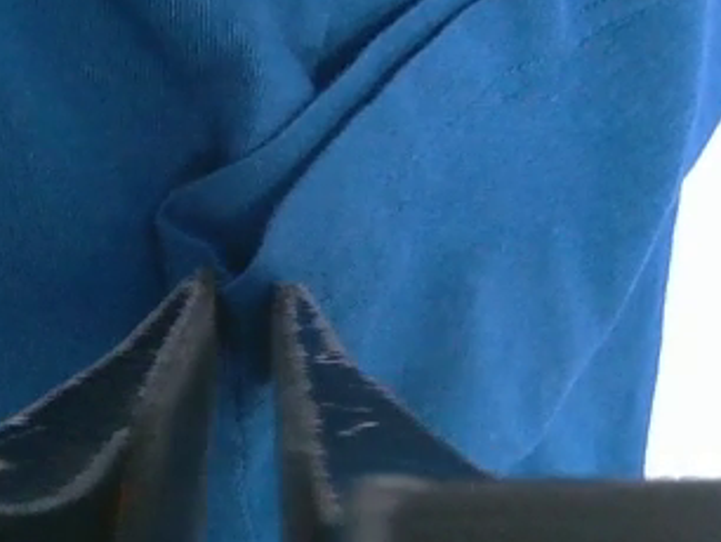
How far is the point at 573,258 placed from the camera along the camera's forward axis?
20.0 centimetres

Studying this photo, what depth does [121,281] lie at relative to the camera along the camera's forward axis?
0.154 m

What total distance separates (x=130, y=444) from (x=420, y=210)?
0.333 ft

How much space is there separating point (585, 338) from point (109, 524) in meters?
0.158

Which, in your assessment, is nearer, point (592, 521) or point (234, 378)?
point (592, 521)

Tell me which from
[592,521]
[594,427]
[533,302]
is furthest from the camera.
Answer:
[594,427]

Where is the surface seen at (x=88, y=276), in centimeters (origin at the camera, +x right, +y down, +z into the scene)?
(-4.5, 0.1, 15.0)

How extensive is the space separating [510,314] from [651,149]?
0.151ft

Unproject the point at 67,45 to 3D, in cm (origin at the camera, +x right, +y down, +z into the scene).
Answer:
(-4.5, -3.5, 13.7)

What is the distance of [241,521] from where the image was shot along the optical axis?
0.174 meters

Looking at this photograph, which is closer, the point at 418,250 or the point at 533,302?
the point at 418,250

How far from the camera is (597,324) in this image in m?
0.210

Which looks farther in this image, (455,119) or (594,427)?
(594,427)

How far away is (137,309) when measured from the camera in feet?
0.516

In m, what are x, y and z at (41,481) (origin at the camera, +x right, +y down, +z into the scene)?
(-0.025, 0.016, 0.070)

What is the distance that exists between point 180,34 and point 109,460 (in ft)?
0.272

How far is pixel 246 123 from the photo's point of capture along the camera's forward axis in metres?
0.151

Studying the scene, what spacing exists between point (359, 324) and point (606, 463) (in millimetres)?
128

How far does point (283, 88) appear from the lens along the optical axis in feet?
0.501

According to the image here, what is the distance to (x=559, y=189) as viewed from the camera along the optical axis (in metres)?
0.193

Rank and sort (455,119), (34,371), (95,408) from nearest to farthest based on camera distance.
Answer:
(95,408) < (34,371) < (455,119)

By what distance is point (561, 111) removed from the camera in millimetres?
188

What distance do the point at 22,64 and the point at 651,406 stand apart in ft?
0.675
